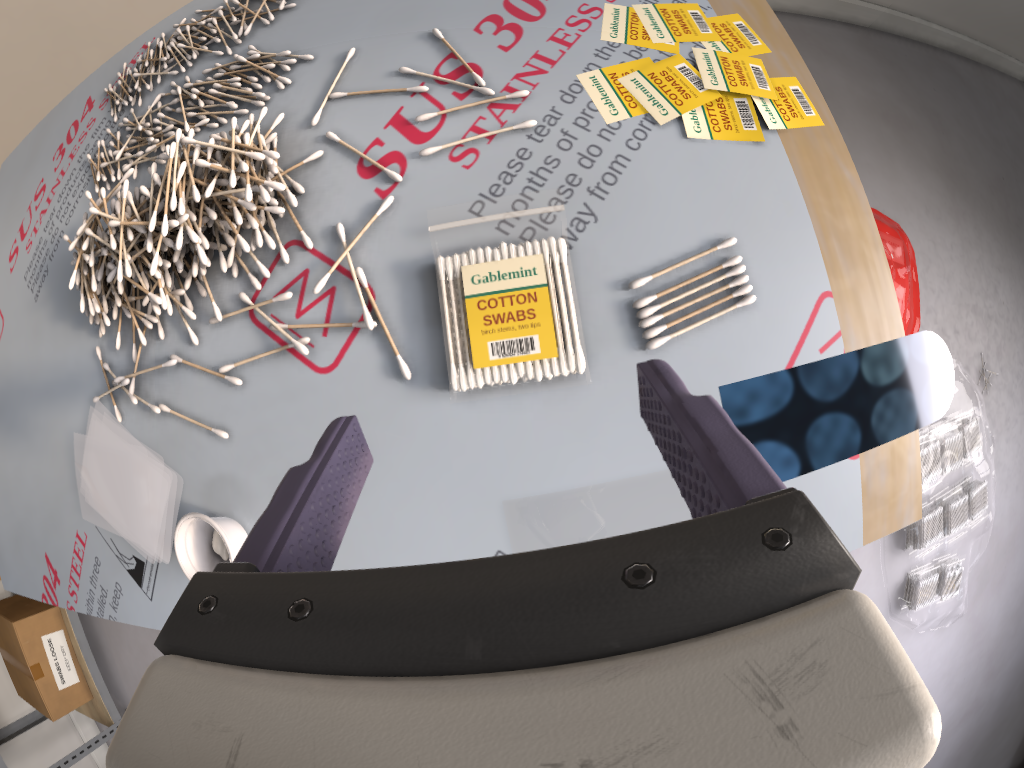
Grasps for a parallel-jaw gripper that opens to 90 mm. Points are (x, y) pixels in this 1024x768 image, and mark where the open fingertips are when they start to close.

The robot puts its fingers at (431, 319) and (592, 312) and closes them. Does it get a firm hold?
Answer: Yes

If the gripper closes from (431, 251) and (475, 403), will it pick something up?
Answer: Yes

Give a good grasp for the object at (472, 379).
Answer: [[429, 325], [593, 300]]

